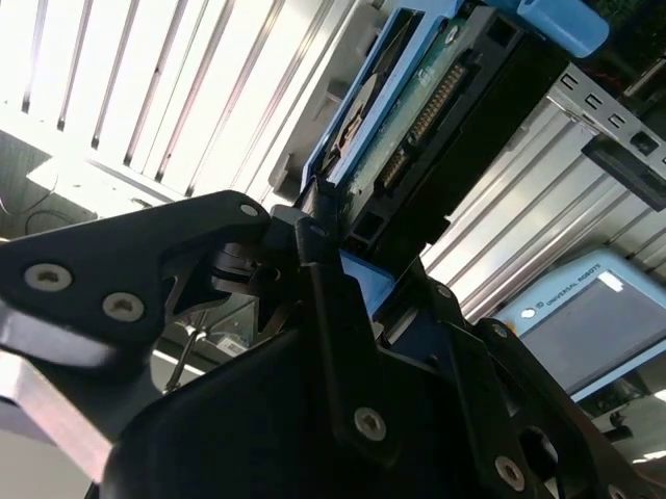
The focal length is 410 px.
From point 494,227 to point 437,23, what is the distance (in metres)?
0.429

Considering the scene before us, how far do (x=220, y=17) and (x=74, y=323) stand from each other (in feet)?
1.380

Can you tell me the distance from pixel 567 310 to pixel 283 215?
54.2 cm

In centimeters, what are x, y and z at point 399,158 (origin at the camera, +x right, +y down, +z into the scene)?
(2.0, -2.6, 11.9)

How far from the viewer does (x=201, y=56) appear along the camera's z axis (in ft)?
1.389

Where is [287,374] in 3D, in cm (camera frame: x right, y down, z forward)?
(-0.8, 2.3, 7.5)

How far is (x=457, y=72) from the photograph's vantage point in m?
0.106

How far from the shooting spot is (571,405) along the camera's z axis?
10.0cm

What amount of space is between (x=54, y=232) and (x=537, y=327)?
1.983 ft

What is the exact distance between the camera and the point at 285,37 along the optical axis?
0.409 m

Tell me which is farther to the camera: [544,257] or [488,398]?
[544,257]

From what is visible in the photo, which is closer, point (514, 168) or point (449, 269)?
point (514, 168)

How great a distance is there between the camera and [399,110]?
0.134 metres

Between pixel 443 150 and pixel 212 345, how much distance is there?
74.87 inches

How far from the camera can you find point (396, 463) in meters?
0.067

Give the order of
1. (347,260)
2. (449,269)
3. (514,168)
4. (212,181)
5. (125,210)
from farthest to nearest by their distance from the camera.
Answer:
1. (125,210)
2. (449,269)
3. (212,181)
4. (514,168)
5. (347,260)

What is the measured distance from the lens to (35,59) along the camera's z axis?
1.426 feet

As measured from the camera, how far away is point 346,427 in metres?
0.062

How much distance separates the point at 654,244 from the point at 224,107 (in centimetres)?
55.0

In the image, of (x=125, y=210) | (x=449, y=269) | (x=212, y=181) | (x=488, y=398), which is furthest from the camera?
(x=125, y=210)

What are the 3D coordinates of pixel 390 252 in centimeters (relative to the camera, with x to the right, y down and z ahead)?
(1.9, 0.1, 12.9)

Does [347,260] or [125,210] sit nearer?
[347,260]

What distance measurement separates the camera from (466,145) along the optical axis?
0.112 m
